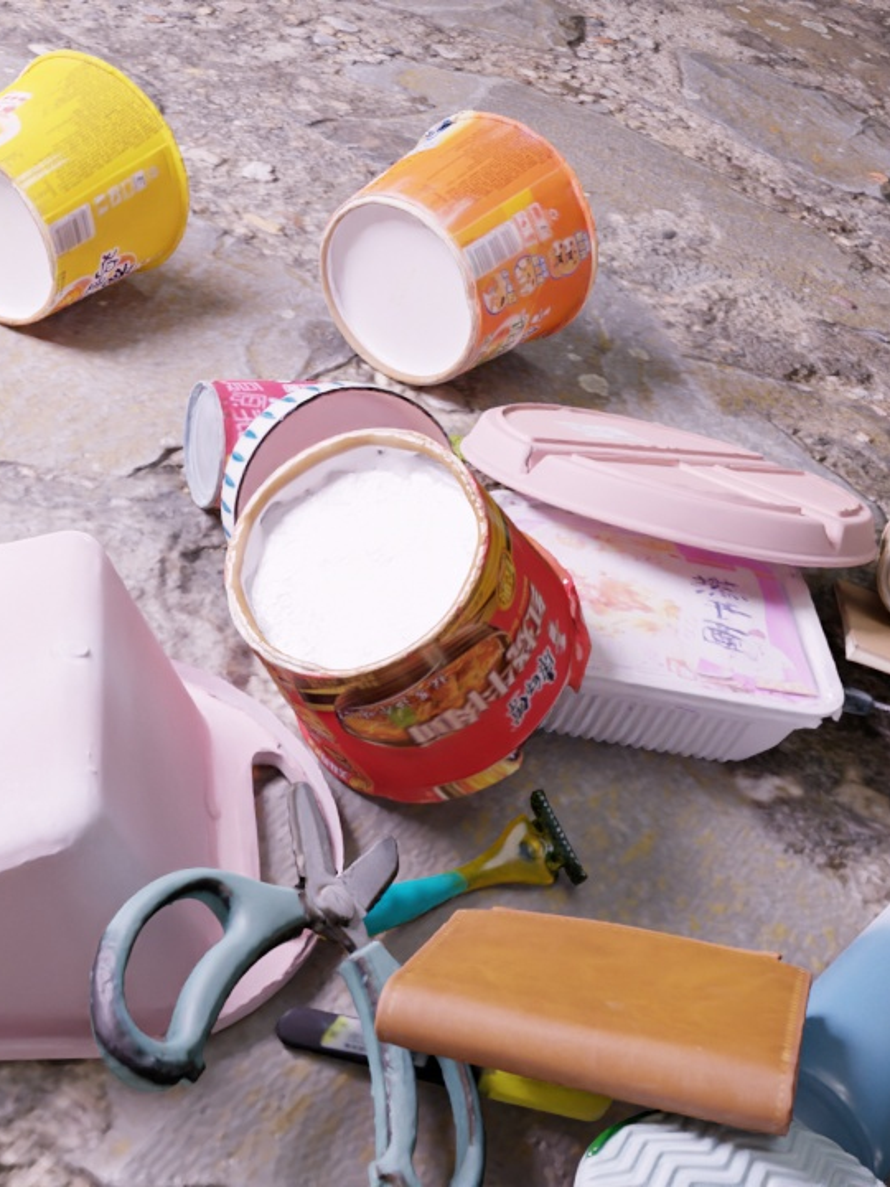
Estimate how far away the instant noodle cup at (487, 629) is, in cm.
62.3
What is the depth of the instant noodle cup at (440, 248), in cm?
92.6
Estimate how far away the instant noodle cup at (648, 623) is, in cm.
73.6
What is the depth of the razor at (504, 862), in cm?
60.4
